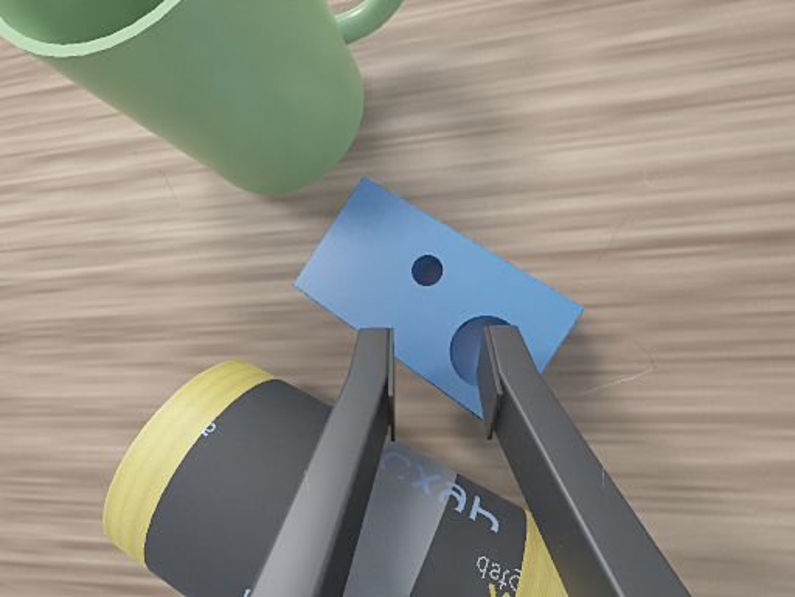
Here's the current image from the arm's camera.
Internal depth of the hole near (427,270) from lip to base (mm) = 18
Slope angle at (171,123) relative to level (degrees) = 90
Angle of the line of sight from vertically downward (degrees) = 14
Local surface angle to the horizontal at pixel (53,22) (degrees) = 90
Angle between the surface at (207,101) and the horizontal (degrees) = 90
